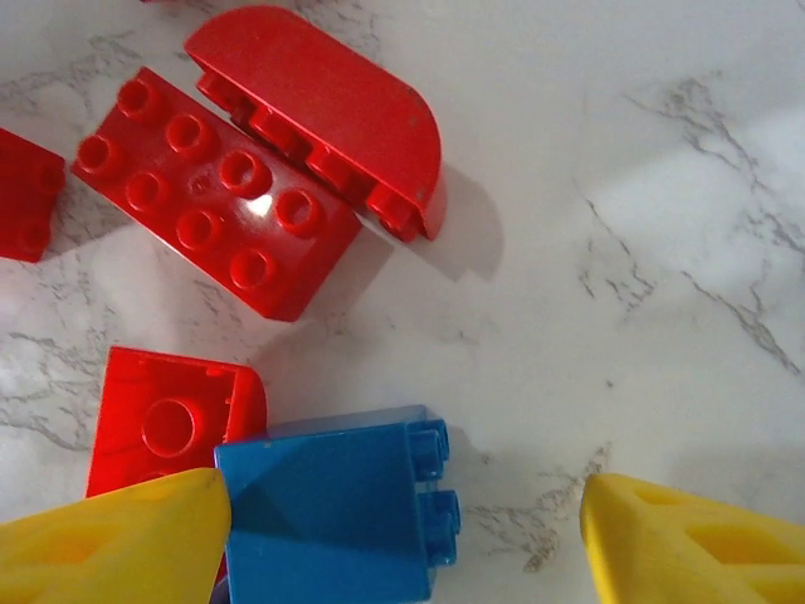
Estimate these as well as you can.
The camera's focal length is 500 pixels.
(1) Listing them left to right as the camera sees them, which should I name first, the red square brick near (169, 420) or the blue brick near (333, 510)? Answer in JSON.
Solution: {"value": "the red square brick"}
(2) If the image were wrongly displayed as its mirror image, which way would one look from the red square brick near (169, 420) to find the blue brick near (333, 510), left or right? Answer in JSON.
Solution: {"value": "left"}
